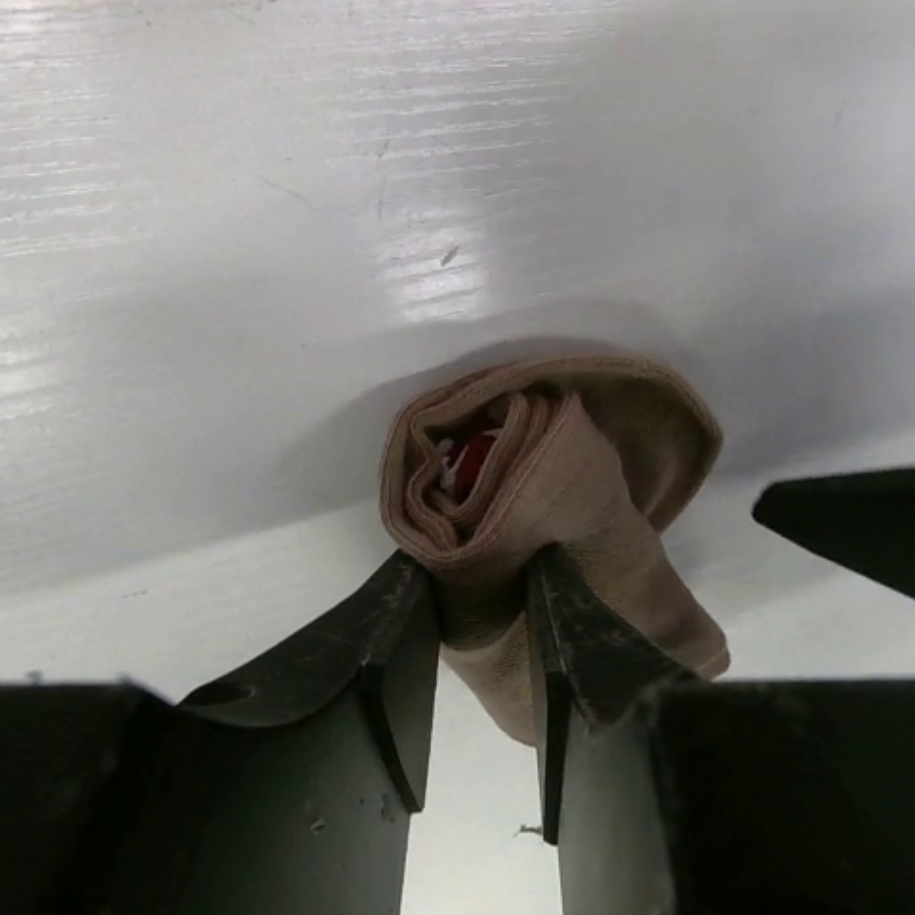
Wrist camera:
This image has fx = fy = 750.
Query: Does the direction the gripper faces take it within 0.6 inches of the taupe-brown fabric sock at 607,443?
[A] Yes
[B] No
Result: B
